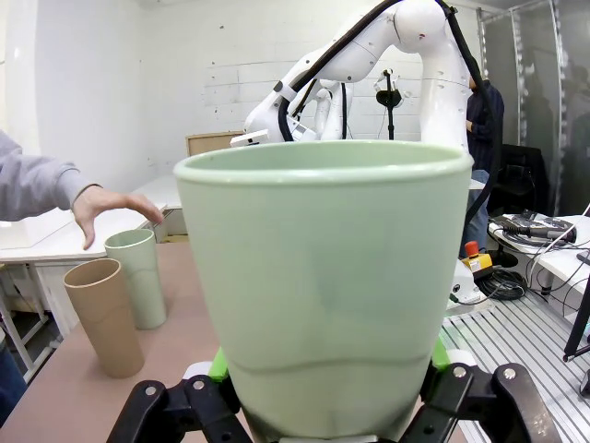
Operator: In three-dimensional space, how far apart are the surface at (520, 108) and the surface at (62, 109) (feet)? A rough figure will do.
Robot: 13
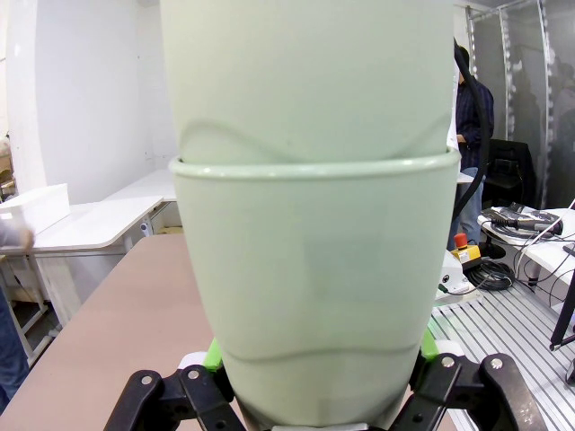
Operator: In three-dimensional space, how far apart are the surface at (50, 312) and the surface at (416, 412) (feet)? A rough figure will do.
Robot: 10
